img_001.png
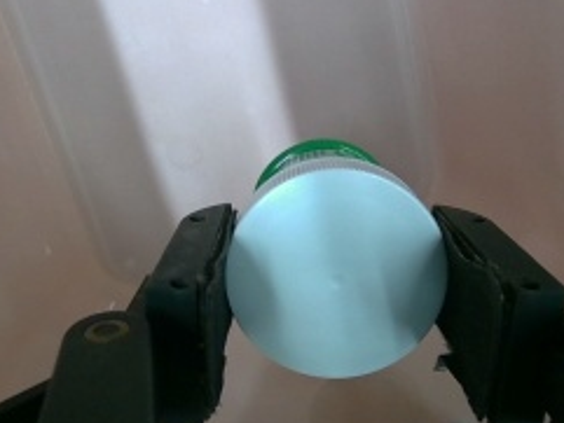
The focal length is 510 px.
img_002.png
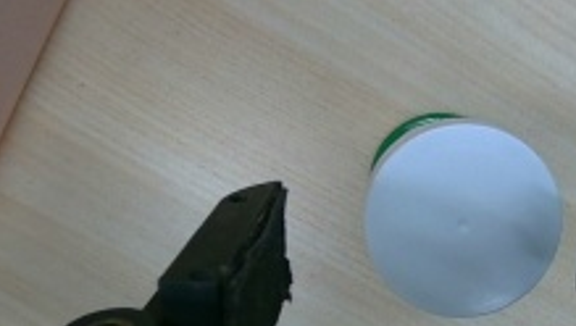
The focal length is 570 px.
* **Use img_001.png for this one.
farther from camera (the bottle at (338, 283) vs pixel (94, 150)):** pixel (94, 150)
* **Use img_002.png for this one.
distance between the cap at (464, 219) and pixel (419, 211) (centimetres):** 1
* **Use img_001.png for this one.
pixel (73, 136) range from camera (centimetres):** 19
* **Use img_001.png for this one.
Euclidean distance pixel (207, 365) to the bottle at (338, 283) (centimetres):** 2
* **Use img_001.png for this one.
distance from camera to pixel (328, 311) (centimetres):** 7
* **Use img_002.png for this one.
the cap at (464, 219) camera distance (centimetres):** 11
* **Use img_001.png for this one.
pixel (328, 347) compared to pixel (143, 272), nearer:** pixel (328, 347)
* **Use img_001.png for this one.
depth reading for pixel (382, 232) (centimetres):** 7
